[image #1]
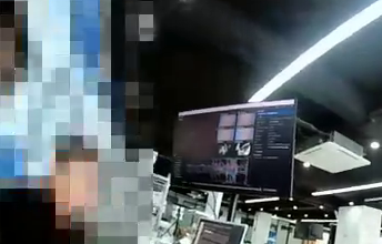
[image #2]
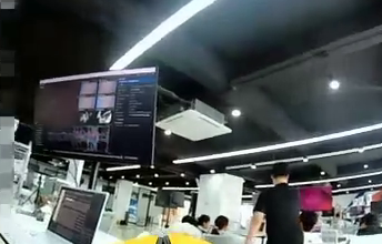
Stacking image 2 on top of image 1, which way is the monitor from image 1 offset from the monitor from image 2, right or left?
Right

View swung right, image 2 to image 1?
No

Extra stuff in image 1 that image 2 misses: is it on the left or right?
Left

